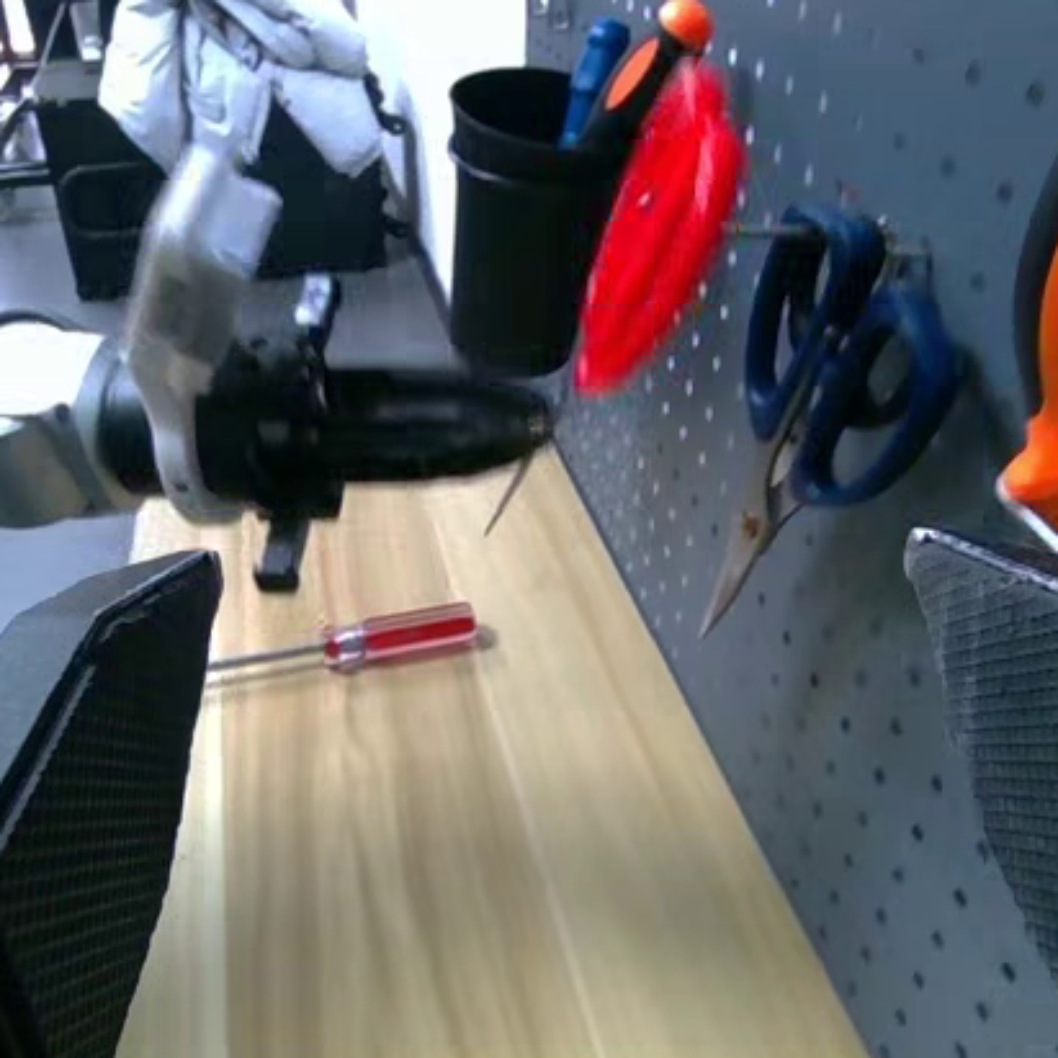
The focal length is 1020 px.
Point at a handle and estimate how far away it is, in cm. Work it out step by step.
Position in the image: (904, 315)
Opposite edges: (824, 372), (931, 438)
Size in pixels = √((931 − 824)² + (438 − 372)²) = 126 px
Real size ≈ 3.6 cm
Distance = focal length × real size / size in pixels = 1020 × 3.6 / 126 = 29.1 cm
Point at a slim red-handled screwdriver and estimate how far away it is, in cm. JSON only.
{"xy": [371, 639], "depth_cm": 55.8}
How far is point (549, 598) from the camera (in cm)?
59.9
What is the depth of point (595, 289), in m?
0.364
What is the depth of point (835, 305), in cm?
29.2
